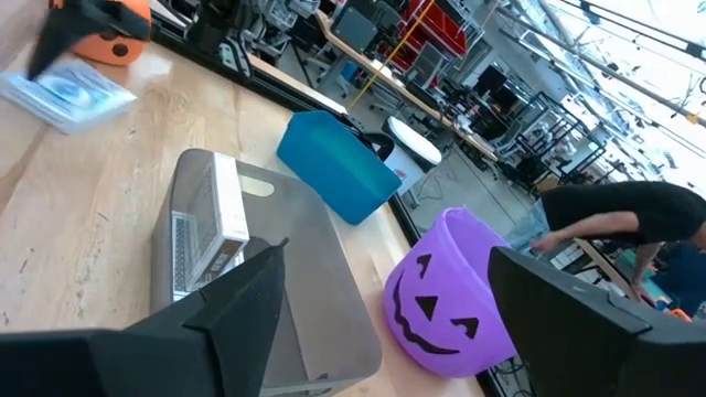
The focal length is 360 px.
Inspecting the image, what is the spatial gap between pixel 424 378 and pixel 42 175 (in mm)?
406

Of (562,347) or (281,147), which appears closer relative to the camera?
(562,347)

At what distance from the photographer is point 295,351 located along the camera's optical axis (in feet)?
1.024

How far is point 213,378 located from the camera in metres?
0.063

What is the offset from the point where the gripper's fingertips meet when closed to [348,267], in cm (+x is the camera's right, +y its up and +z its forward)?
(-1.6, -3.8, 18.8)

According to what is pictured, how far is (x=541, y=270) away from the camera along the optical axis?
0.278ft

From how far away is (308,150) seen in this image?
516mm

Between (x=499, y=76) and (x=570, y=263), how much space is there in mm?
2888

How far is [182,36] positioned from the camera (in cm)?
58.4

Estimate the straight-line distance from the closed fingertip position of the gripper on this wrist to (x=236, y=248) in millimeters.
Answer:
169

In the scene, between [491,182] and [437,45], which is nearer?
[437,45]

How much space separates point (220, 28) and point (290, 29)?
5.687 feet

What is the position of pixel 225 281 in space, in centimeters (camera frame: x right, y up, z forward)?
(-2.9, -1.8, 7.9)

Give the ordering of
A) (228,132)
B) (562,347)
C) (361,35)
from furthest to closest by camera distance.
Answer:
(361,35) → (228,132) → (562,347)

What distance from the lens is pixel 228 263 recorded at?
25.7cm

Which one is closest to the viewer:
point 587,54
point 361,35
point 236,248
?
point 236,248

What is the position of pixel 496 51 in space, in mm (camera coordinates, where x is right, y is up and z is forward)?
(1953, 2045, 4866)

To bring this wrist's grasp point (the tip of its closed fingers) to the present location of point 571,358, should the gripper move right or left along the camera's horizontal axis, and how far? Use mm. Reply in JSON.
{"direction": "right", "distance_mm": 33}

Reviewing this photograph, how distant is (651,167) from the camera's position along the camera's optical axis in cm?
440.5

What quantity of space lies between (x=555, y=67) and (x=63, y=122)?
556.3 cm

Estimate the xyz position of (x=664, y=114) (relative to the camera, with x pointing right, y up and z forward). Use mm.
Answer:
(3771, 1044, 4287)

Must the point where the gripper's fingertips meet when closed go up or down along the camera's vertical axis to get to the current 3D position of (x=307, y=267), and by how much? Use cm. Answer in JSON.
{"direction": "down", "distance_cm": 4.6}

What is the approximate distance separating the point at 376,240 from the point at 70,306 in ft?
1.259

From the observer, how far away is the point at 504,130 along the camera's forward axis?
486.7 cm

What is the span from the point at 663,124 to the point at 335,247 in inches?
218.95

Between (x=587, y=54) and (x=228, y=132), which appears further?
(x=587, y=54)

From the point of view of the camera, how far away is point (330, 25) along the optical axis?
2.275 meters
